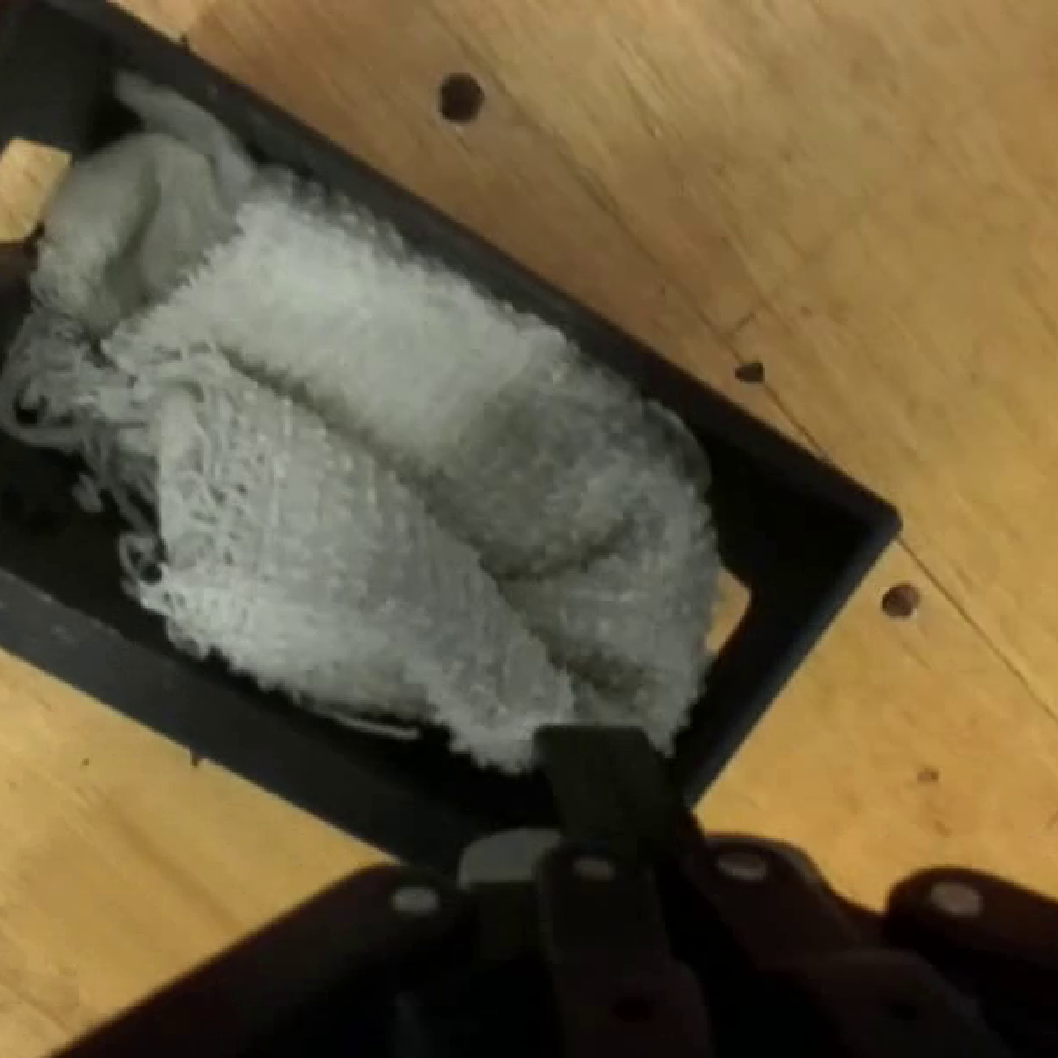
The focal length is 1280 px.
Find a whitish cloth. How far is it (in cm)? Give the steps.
Position in the image: (400, 486)
Endpoints: (237, 667), (472, 287)
Size in the image = √((472 − 237)² + (667 − 287)²) = 447 px
Physical size ≈ 6.3 cm
Distance = focal length × physical size ÷ size in the image = 1280 × 6.3 ÷ 447 = 18.0 cm
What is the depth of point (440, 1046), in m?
0.12
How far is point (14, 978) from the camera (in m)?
0.35
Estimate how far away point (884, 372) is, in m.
0.30
